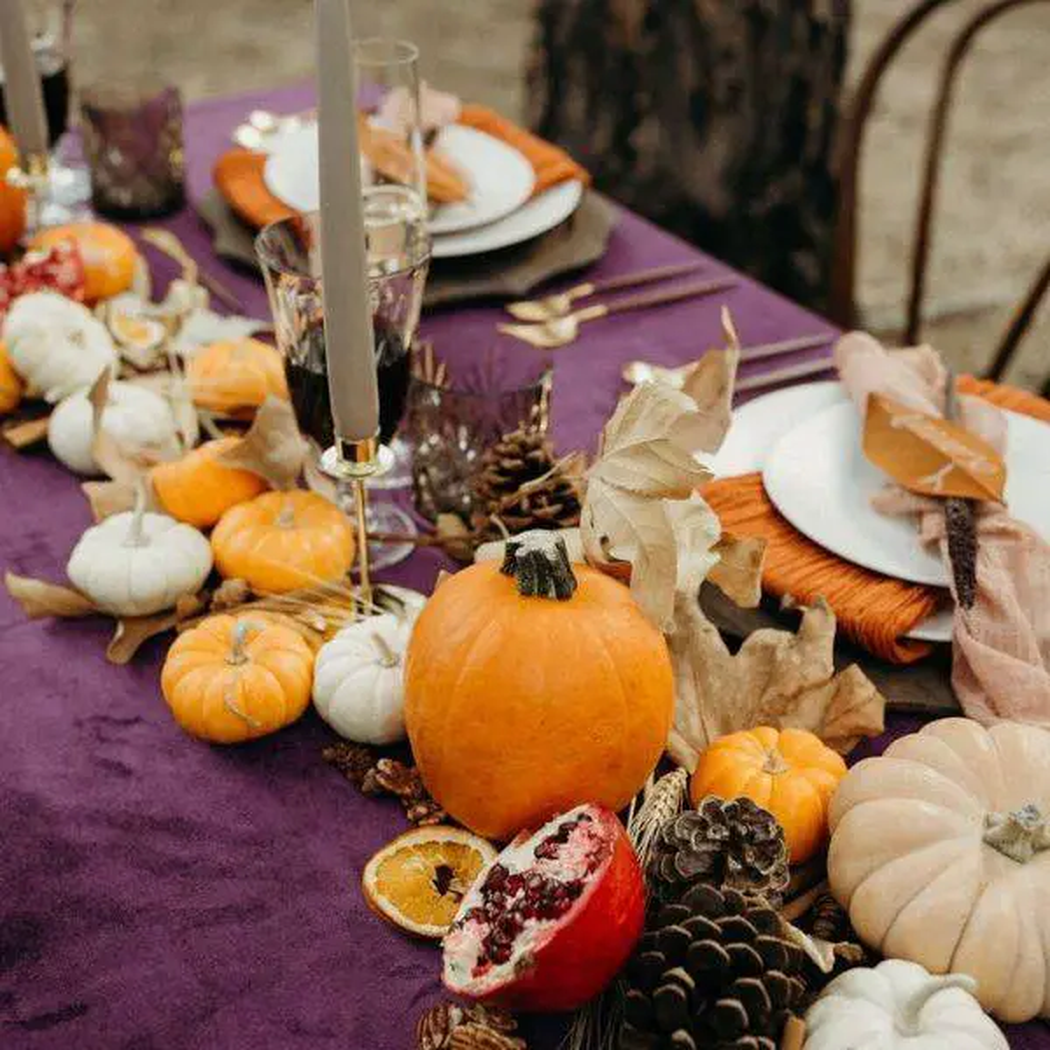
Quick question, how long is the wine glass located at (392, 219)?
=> 27.4 centimeters.
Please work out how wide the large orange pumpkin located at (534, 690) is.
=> 12.1 centimeters.
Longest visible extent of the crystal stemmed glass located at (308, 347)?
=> 18.9 centimeters.
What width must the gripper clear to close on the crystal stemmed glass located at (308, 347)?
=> 7.0 centimeters.
